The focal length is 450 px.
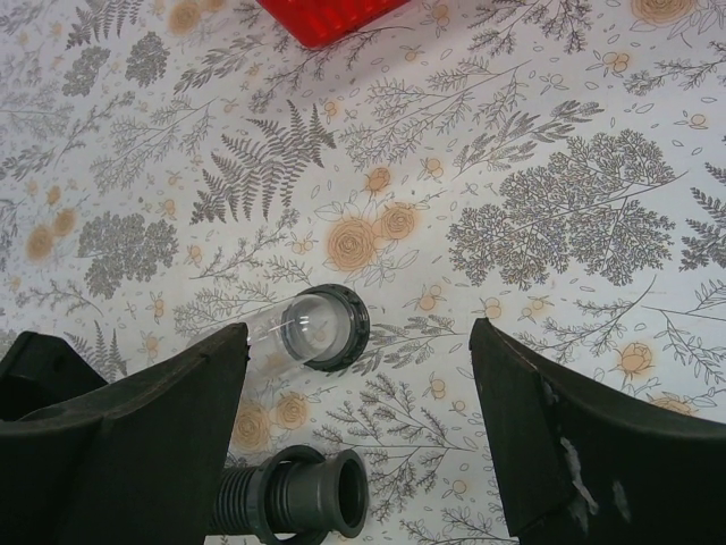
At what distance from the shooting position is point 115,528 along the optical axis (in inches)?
2.90

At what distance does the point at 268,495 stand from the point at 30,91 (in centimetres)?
54.6

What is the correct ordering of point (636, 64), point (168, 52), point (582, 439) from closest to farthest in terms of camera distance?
point (582, 439) → point (636, 64) → point (168, 52)

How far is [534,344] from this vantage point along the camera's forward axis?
302mm

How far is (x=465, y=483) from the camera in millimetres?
305

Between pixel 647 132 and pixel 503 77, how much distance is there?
107 mm

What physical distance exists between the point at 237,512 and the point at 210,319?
161 millimetres

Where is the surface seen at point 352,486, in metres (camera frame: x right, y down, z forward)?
(-0.008, 0.146, 0.310)

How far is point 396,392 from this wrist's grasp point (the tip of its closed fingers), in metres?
0.193

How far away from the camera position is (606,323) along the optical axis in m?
0.290

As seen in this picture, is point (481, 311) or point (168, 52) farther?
point (168, 52)

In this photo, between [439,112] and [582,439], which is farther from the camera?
[439,112]

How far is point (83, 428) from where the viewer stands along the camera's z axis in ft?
0.215

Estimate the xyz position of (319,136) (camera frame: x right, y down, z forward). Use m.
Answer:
(-0.038, -0.120, 0.381)

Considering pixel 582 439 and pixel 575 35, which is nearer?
pixel 582 439

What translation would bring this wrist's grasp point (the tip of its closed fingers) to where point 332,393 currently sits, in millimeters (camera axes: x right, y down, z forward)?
(-22, 71, 197)

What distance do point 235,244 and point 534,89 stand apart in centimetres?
27.3

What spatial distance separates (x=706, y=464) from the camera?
4.8cm

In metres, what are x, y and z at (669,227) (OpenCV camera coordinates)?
(0.198, -0.032, 0.285)

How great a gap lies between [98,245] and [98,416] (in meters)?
0.444

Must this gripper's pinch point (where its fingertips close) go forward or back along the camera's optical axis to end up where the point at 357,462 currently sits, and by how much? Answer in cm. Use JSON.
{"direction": "forward", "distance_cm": 15.9}

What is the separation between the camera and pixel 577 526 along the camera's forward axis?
0.077 metres

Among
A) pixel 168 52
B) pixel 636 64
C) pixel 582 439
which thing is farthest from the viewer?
pixel 168 52

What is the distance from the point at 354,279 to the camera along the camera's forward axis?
0.353 metres

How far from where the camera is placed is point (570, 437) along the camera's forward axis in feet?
0.261

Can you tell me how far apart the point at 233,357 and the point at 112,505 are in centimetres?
6.4

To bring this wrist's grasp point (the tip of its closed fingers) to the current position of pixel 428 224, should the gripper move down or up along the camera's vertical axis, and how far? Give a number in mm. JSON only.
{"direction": "up", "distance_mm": 60}
